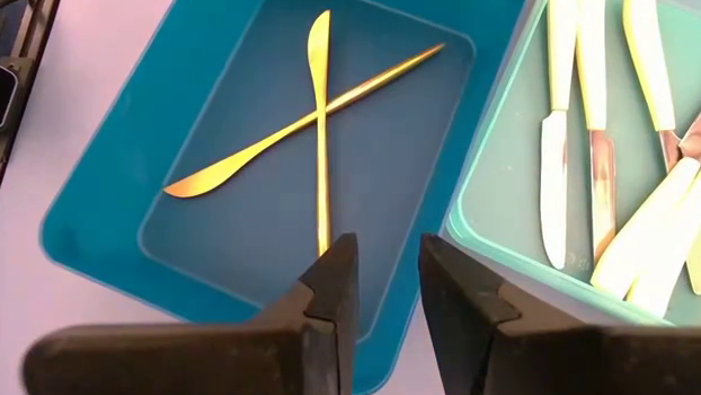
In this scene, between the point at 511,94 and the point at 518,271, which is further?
the point at 511,94

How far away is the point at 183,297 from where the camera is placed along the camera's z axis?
20.1 cm

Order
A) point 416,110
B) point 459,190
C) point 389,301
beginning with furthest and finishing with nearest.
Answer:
point 416,110 > point 389,301 > point 459,190

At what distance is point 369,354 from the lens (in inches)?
7.92

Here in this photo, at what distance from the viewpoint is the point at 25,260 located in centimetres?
24.1

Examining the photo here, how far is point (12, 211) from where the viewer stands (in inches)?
9.78

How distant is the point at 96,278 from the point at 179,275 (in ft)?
0.20

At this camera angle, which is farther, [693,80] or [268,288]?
[693,80]

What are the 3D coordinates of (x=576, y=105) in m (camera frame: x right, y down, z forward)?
(0.160, -0.065, 0.256)

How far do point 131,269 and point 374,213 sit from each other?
0.487 ft

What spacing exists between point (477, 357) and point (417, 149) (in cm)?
19.5

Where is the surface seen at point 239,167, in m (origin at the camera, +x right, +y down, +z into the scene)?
(-0.075, -0.020, 0.248)

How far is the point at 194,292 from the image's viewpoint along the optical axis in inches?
8.52

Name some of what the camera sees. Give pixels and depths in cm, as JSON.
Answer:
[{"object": "blue tray", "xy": [92, 238], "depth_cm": 20.2}]

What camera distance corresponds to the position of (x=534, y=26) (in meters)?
0.27

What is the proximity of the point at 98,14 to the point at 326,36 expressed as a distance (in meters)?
0.18

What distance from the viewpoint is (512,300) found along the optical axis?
0.07 meters

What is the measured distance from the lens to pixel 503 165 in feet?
0.81
